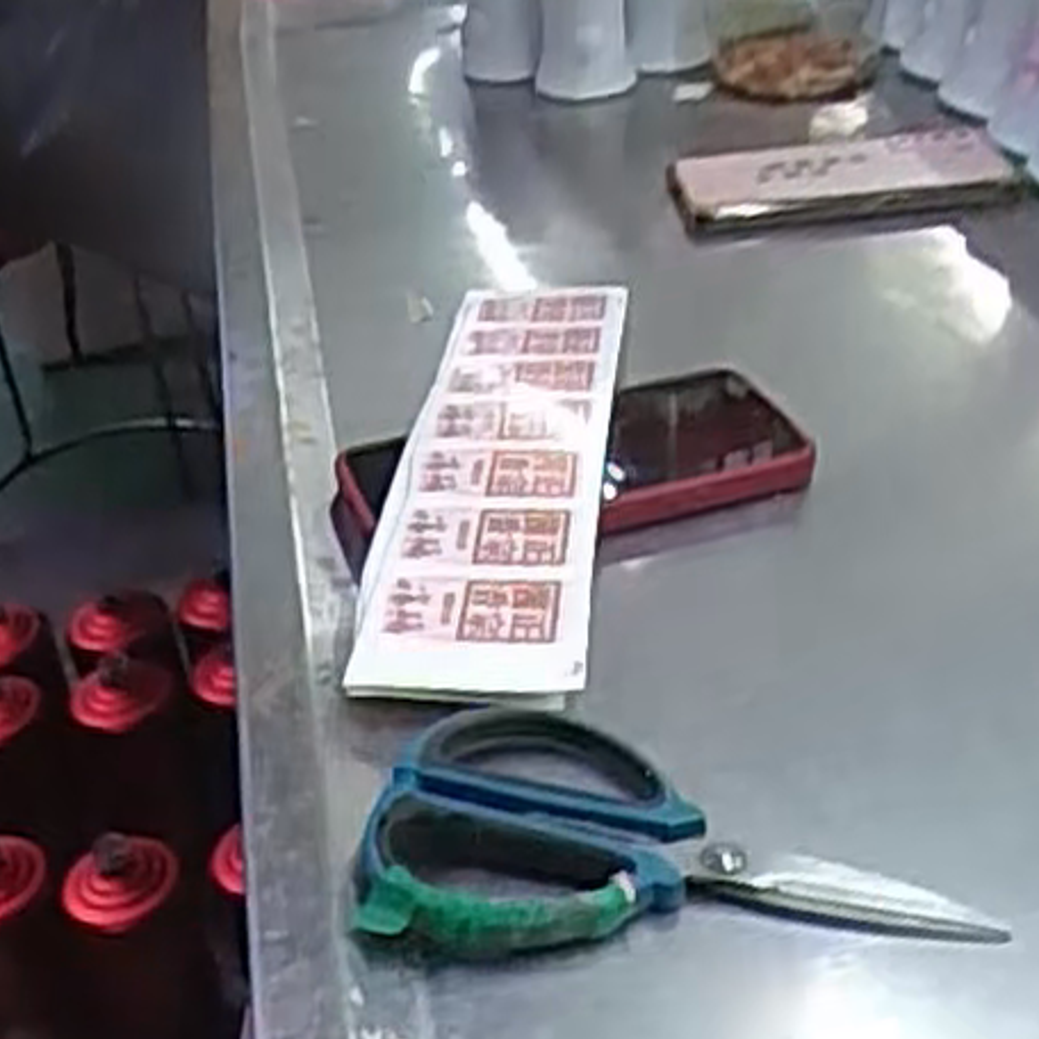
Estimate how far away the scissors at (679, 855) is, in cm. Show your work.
Edges: (352, 923), (1001, 923)
Physical span across the view: about 17.8 cm
Span in the image = 1001 - 352 = 649 px
Focal length: about 1660 px
Distance from the camera = focal length * physical span / span in the image = 1660 * 17.8 / 649 = 45.5 cm
